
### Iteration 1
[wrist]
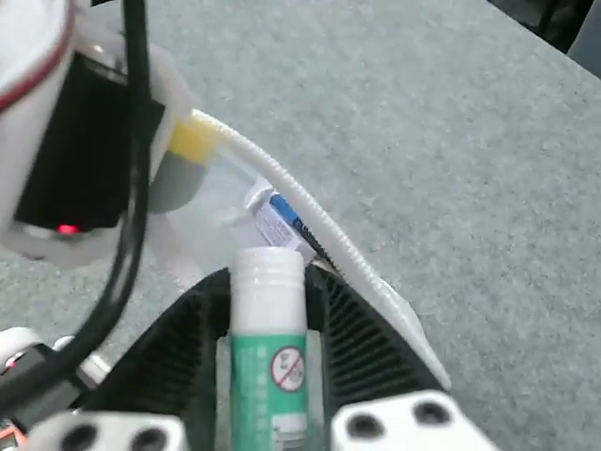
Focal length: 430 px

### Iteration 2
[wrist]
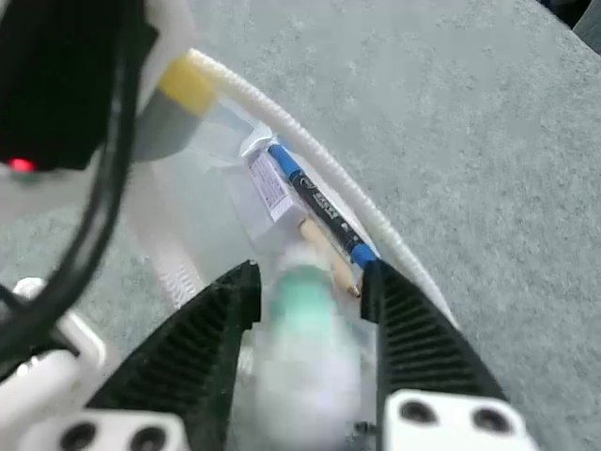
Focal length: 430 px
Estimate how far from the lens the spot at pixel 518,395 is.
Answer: 27.0 centimeters
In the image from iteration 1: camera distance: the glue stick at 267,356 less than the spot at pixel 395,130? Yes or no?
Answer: Yes
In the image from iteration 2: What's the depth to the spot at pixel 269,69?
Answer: 37.4 centimeters
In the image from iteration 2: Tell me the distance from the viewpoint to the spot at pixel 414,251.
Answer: 30.8 centimeters
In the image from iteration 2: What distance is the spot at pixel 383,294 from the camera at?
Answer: 11.9 centimeters
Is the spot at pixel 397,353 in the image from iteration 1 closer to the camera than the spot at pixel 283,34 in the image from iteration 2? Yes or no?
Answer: Yes
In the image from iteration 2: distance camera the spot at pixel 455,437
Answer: 7.1 centimeters
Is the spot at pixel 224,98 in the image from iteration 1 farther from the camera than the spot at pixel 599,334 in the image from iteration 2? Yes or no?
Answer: Yes
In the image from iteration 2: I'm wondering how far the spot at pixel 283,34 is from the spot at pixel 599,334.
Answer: 34.8 centimeters
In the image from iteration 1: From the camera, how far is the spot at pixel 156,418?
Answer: 7.5 centimeters
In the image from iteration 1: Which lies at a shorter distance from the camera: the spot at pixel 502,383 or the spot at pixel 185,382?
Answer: The spot at pixel 185,382
